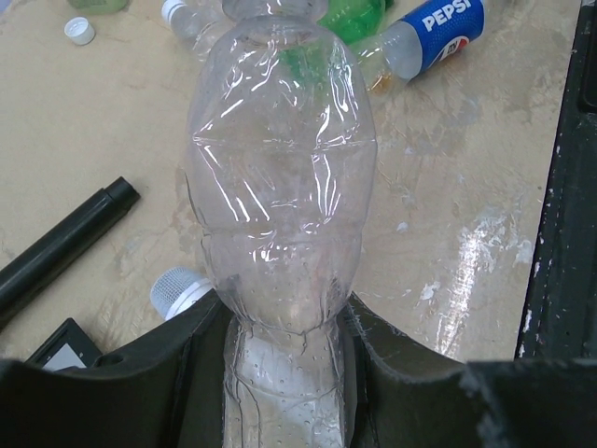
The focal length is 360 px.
| real distance pixel <161, 150> to pixel <43, 334> | 21 centimeters |
| pixel <582, 81> z distance from camera | 34 centimeters |
| pixel <479, 223> depth from viewpoint | 31 centimeters |
| larger camera distance pixel <195, 366> or pixel <34, 233> | pixel <34, 233> |
| line length pixel <479, 223> to pixel <195, 366> | 29 centimeters |
| distance camera to pixel <43, 334> | 33 centimeters |
| pixel <161, 150> distance to camera | 38 centimeters |
